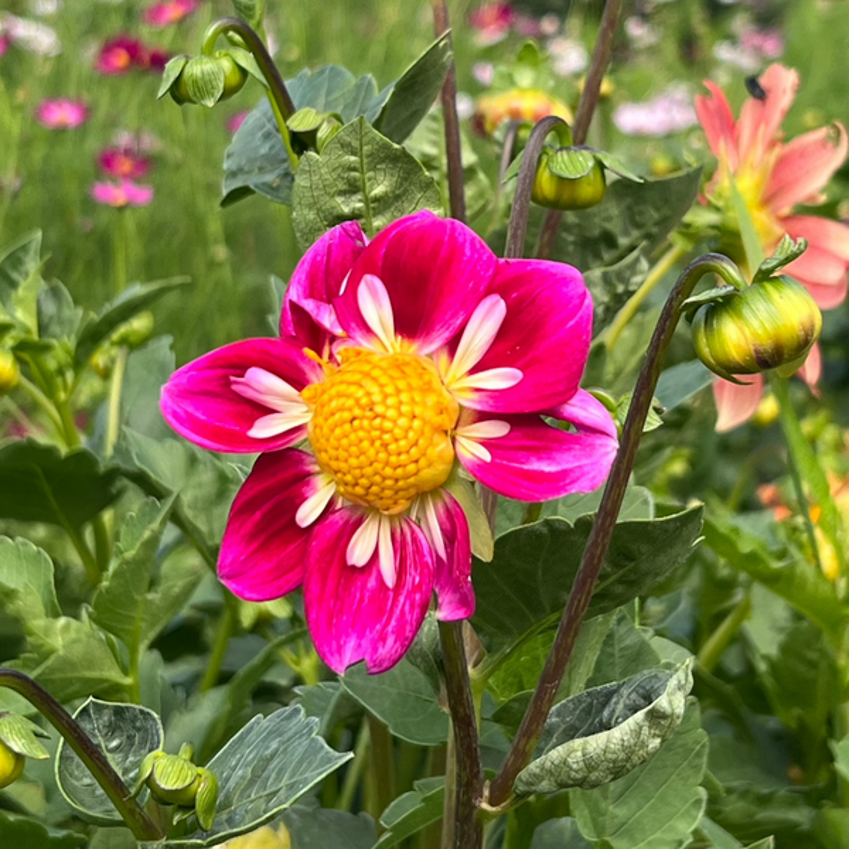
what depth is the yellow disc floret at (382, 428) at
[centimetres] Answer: About 28.5 centimetres
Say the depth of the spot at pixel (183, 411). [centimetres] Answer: About 29.6 centimetres
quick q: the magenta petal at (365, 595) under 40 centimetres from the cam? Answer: Yep
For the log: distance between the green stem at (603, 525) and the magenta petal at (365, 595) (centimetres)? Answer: About 4.3 centimetres
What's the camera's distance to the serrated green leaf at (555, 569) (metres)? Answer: About 0.305 metres
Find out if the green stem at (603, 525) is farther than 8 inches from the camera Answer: Yep
